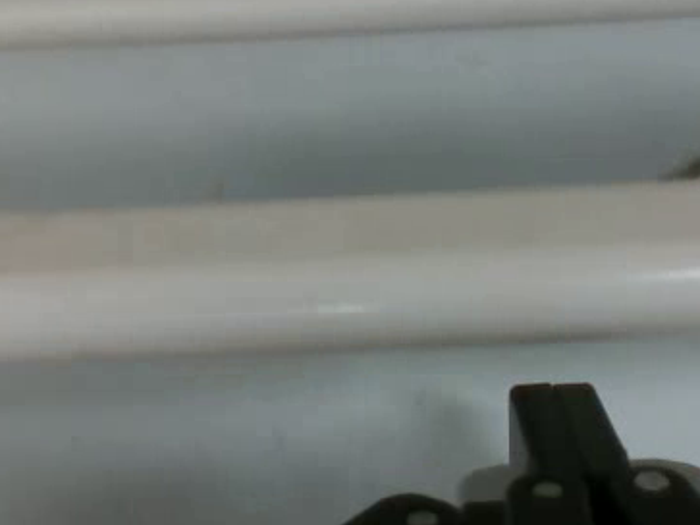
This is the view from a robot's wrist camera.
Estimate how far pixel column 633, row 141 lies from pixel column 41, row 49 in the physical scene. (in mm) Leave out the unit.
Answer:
134
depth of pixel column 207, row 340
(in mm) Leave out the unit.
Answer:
149
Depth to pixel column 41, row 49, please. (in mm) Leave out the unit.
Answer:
269
